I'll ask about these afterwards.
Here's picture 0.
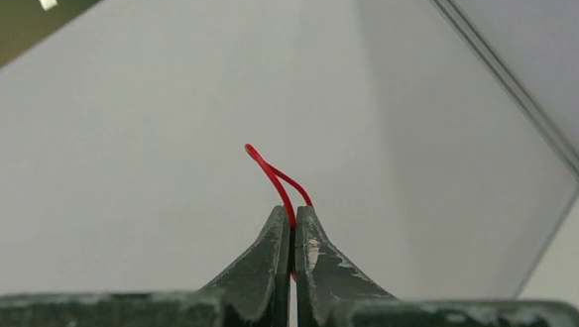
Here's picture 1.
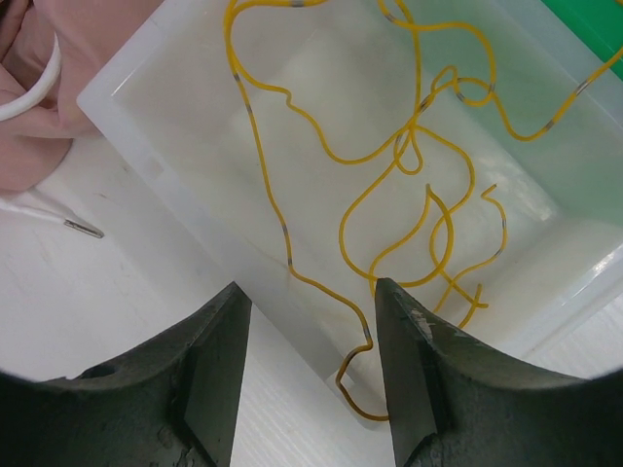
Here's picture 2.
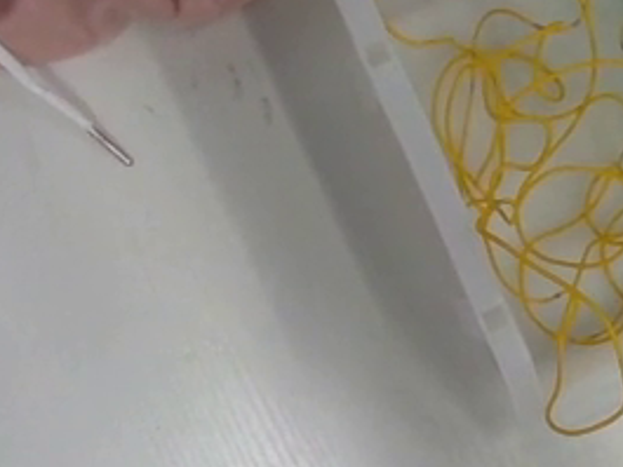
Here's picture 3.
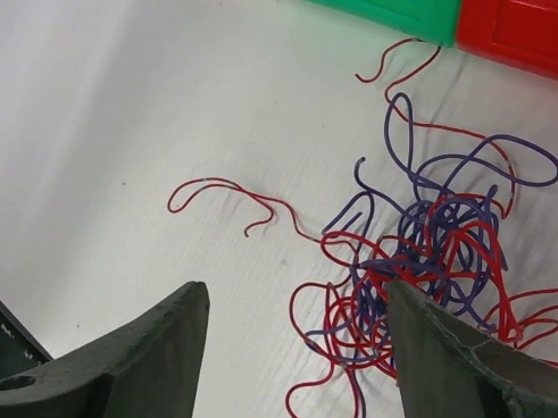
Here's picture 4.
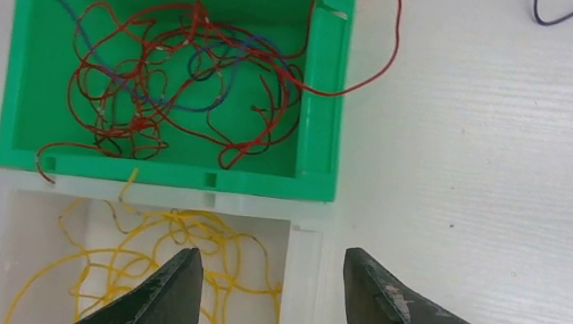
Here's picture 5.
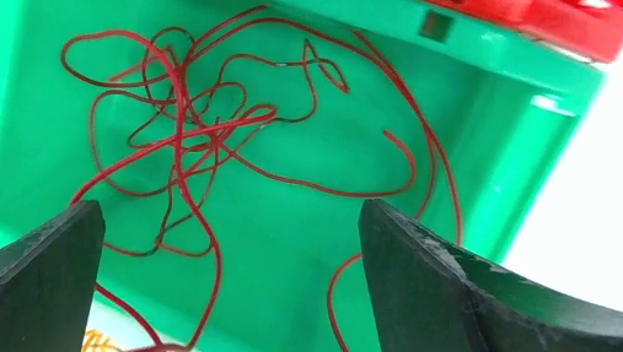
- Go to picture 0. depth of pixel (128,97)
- 69.5 cm.
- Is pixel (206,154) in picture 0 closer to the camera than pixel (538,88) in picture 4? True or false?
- False.
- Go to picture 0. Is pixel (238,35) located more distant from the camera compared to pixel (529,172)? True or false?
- False.
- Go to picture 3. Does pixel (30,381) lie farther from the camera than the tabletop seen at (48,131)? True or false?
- False.
